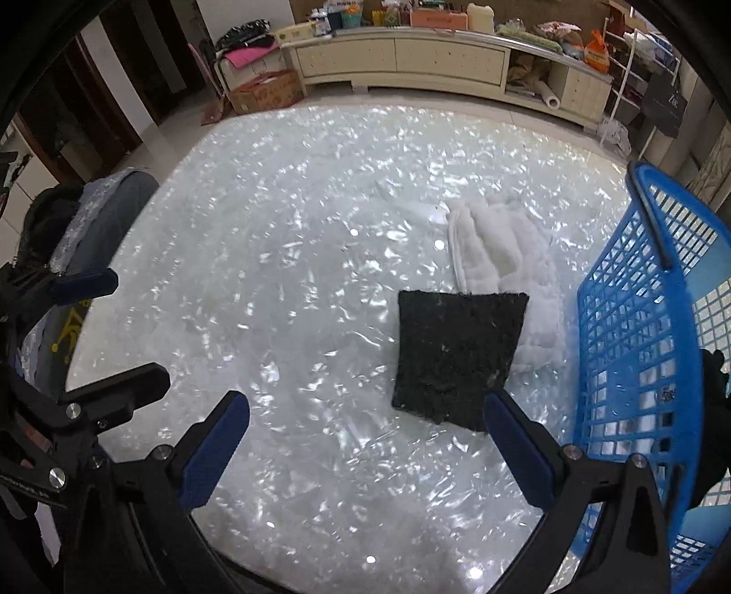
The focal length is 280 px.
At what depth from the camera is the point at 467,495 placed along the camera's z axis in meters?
0.15

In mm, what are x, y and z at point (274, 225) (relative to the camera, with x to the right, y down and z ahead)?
(-94, -88, 265)

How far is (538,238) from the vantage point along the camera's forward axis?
0.21m

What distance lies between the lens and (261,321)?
0.732 ft

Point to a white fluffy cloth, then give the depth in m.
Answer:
[507,256], 0.189 m

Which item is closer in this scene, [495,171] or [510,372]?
[510,372]

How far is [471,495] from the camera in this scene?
5.95 inches

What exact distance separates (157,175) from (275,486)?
191.3 centimetres

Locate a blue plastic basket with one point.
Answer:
(640, 347)

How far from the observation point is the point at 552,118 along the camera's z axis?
99.7 cm

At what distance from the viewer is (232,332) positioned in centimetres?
22.3

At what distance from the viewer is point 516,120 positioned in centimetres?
99.0

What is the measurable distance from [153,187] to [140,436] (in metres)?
0.64

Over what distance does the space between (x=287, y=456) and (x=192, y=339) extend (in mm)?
141

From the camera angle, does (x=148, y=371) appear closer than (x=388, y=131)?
Yes

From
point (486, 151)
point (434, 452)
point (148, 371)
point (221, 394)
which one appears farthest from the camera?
point (486, 151)

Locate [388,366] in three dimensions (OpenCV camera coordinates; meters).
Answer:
(0.015, 0.039, 0.196)

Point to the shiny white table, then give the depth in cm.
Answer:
(297, 274), 23.7 cm

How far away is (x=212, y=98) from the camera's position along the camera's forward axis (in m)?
1.67

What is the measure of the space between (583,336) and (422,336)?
13.7cm
